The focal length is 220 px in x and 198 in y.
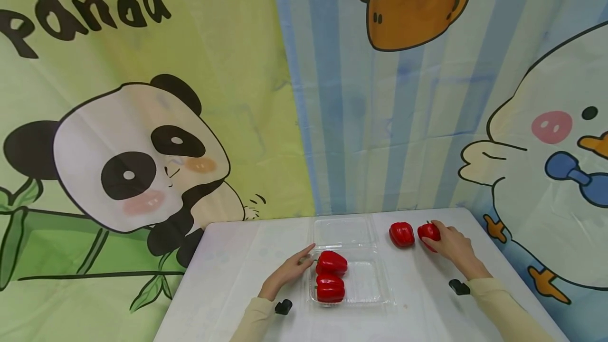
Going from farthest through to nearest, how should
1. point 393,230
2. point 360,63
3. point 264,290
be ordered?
point 393,230
point 264,290
point 360,63

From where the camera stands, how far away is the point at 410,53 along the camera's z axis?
1.610ft

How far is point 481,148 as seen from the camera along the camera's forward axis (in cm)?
66.4

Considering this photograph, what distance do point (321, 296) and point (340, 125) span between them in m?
0.50

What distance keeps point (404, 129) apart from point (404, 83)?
136 millimetres

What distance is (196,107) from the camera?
567mm

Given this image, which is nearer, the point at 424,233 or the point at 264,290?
the point at 264,290

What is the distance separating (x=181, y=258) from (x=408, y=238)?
74.6 cm

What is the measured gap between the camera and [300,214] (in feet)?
2.83

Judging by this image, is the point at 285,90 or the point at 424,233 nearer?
the point at 285,90

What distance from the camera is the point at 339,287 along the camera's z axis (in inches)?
23.38

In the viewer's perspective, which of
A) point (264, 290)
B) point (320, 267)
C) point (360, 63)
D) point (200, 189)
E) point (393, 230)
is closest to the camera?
point (360, 63)

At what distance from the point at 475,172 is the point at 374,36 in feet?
1.86

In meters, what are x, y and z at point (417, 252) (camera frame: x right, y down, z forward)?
(0.348, 0.280, 0.693)

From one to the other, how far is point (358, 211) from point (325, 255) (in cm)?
26.3

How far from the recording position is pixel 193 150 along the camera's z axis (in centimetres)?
66.7

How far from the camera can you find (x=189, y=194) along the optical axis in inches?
30.46

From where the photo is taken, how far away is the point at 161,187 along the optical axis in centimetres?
63.2

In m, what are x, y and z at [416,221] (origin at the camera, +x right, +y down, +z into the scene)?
(0.377, 0.191, 0.759)

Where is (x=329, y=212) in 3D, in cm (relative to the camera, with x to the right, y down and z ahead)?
(8.7, 17.3, 85.2)

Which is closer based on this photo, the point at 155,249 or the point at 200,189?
the point at 155,249

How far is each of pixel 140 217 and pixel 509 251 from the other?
1.07 meters

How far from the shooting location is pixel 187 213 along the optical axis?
757 millimetres
